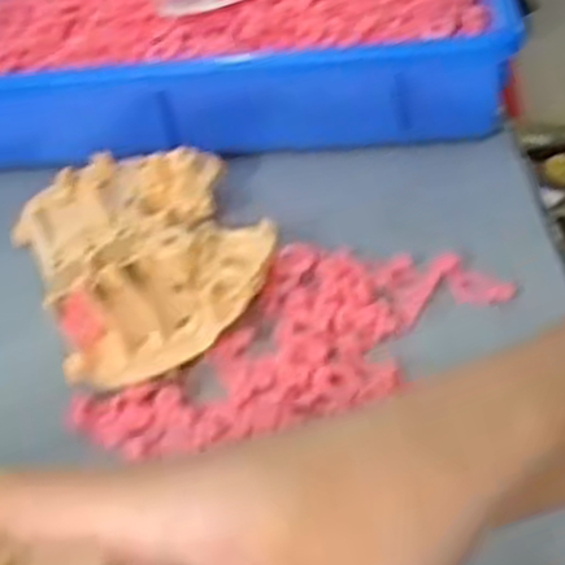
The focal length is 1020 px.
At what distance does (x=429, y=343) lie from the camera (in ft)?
1.372

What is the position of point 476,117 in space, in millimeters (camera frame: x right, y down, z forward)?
(99, -84, 521)

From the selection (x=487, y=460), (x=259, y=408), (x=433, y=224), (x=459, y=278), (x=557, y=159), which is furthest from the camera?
(x=557, y=159)

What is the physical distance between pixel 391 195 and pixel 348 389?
15.6 cm

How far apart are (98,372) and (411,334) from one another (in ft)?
0.415

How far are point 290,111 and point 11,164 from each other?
16.4 cm

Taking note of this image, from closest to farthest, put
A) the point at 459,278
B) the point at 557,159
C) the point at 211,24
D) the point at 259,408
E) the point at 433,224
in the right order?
the point at 259,408
the point at 459,278
the point at 433,224
the point at 211,24
the point at 557,159

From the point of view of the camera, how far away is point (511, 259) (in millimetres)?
458

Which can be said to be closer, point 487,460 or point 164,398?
point 487,460

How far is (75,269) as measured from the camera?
1.530ft

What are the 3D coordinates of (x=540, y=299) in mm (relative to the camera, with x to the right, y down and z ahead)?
(107, 6, 433)

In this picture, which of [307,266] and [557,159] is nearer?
[307,266]

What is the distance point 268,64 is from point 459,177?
11.3cm

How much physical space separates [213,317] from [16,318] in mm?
114

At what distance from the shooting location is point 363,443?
9.46 inches

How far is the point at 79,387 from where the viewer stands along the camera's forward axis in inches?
16.02

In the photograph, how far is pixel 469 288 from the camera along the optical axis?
439 millimetres

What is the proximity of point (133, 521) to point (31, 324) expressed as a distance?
25.2 cm

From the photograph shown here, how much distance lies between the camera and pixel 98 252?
468mm

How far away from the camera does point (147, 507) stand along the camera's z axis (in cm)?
23.4

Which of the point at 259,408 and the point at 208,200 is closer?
the point at 259,408

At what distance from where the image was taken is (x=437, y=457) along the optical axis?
239 mm

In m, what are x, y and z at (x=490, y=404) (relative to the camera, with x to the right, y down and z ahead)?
(0.050, 0.029, 0.253)
